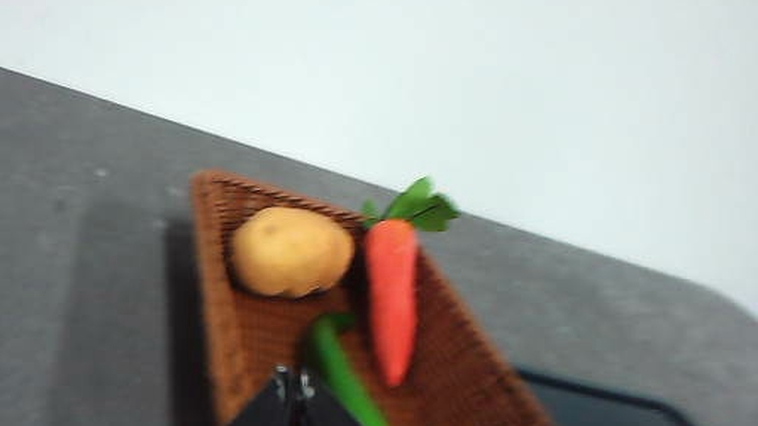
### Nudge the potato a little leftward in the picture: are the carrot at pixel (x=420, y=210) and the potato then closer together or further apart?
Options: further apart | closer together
further apart

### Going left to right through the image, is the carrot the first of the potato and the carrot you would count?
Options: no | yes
no

